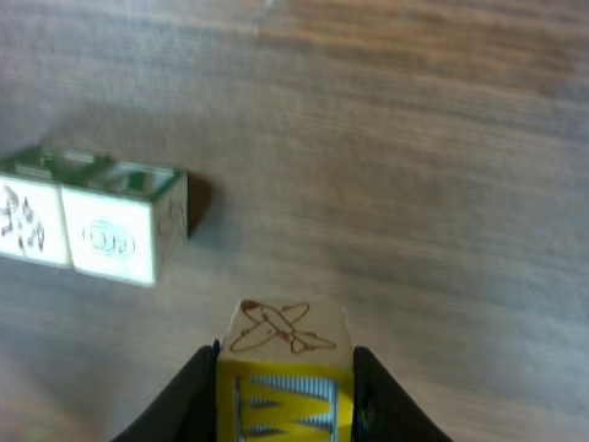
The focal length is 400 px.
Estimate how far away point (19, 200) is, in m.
0.12
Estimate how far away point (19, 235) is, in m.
0.13
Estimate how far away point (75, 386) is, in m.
0.21
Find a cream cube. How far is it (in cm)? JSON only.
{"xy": [124, 206], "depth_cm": 11.9}
